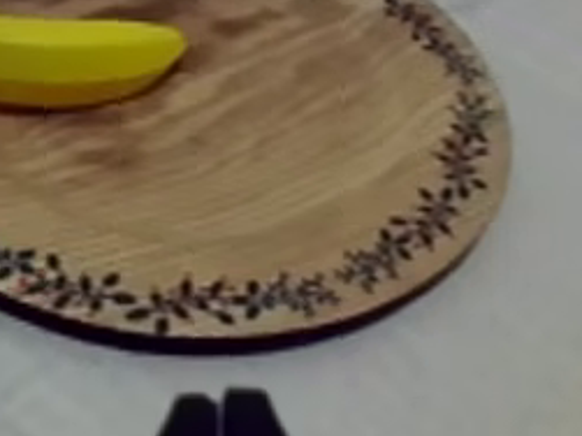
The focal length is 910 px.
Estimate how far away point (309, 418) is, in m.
0.301
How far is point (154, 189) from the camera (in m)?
0.358
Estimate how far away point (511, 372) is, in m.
0.328
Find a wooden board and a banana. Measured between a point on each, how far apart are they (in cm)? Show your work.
Wooden board: at (242, 205), depth ≈ 35.8 cm
Banana: at (10, 61), depth ≈ 35.5 cm
Difference across the image ≈ 11.1 cm
Depth difference = 35.8 - 35.5 = 0.3 cm
Distance = √(difference across the image² + depth difference²) = √(11.1² + 0.3²) = 11.1 cm
